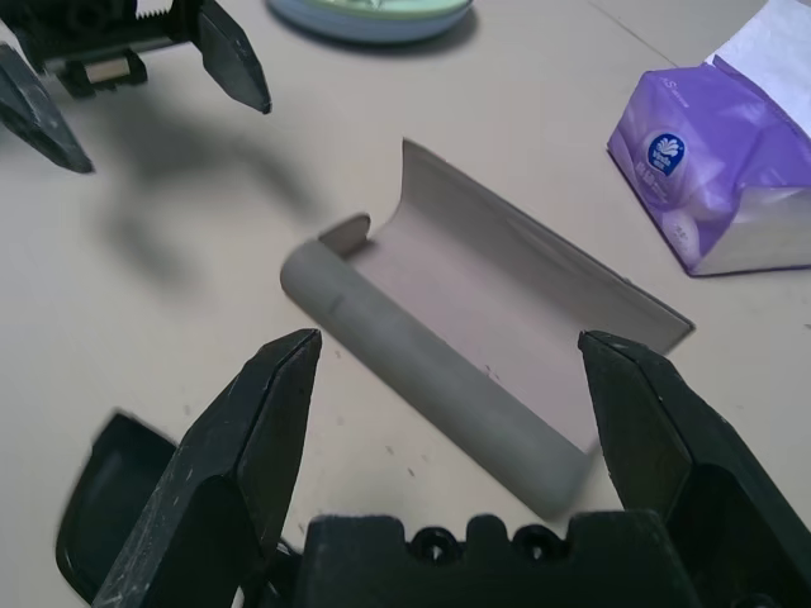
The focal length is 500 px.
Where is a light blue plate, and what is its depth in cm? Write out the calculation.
Location: (322, 18)
Endpoints: (290, 22), (458, 22)
Size in the image = 458 - 290 = 168 px
Real size ≈ 13.2 cm
Distance from the camera = focal length * real size / size in the image = 500 * 13.2 / 168 = 39.3 cm
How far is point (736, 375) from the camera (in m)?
0.241
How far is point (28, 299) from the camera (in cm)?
21.7
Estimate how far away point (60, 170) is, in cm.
26.7
